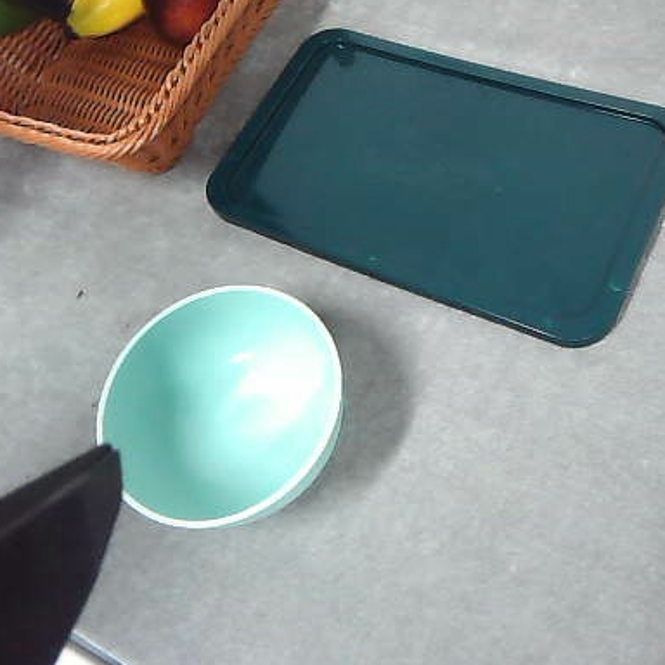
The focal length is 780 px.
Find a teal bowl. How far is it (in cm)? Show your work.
Position in the image: (219, 407)
Endpoints: (219, 288), (219, 525)
Apparent span = 525 - 288 = 237 px
True span ≈ 11.6 cm
Distance from the camera = focal length · true span / apparent span = 780 · 11.6 / 237 = 38.2 cm
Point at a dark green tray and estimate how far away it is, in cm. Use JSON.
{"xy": [501, 194], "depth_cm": 46.1}
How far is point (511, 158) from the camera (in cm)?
47.2
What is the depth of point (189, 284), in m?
0.474
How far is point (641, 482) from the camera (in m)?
0.372
